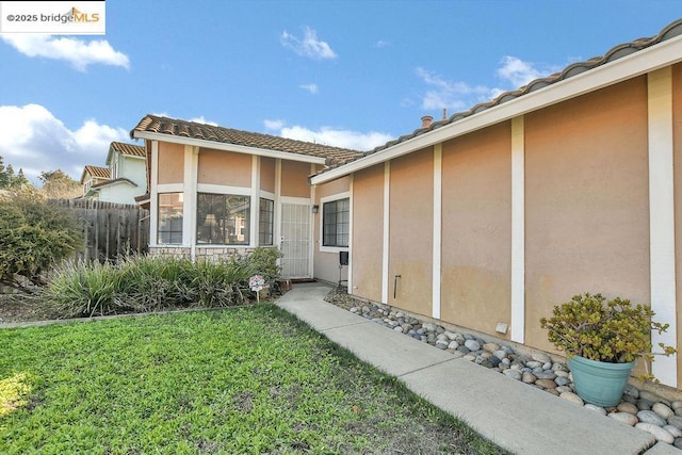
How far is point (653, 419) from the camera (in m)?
2.463
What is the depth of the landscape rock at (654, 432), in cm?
227.0
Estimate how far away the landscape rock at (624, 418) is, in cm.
249.4
